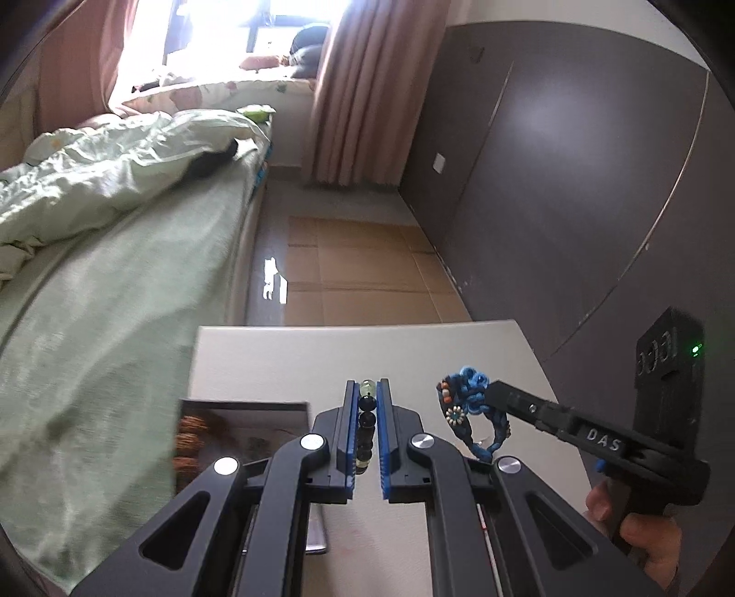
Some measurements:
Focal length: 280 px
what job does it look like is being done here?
it looks like beaded bracelets are being picked up and sorted, maybe into a box.
is the white table at (285, 368) nearer to camera compared to the dark wardrobe wall at (574, 207)
Yes
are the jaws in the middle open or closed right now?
nearly closed, gripping a string of beads
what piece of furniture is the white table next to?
the bed with green bedding
Work out how far the dark wardrobe wall at (574, 207) is from the white table at (285, 368). [m] Tell me briefly.
Straight line: 0.773 meters.
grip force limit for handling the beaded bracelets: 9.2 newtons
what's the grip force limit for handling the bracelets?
the grip force limit is 9.2 newtons.
